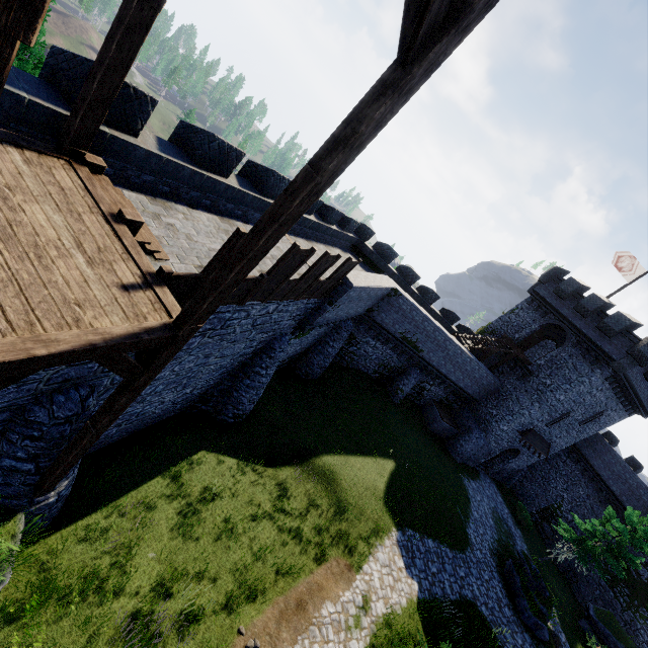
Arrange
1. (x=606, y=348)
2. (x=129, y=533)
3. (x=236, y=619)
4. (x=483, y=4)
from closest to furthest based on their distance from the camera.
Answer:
(x=483, y=4), (x=129, y=533), (x=236, y=619), (x=606, y=348)

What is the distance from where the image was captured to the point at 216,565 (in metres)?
10.3

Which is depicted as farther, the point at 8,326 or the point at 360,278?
the point at 360,278

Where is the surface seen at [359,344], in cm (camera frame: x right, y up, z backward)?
(266, -153, -2395)

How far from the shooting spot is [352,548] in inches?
544

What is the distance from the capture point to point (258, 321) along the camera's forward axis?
10.8m

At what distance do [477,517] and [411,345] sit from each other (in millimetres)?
13342

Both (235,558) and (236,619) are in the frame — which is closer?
(236,619)

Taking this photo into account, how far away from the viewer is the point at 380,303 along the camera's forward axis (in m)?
21.1

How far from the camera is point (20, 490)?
697cm

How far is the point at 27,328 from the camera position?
3422mm

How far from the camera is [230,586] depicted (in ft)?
32.9

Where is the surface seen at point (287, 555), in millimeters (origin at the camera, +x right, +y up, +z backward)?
(-1379, -8630, -12086)

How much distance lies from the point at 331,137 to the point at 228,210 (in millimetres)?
8024

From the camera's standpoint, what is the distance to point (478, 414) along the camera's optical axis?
97.0ft

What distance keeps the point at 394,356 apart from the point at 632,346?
17.0 metres

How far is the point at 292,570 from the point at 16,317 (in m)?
12.4

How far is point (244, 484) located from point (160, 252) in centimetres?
1087

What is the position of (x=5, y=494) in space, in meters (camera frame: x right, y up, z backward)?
(-6.76, -3.62, -6.88)

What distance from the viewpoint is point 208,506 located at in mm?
11852

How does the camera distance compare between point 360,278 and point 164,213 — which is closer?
point 164,213

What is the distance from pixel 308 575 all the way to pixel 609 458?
1393 inches

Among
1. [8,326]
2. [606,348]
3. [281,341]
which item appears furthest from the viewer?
[606,348]
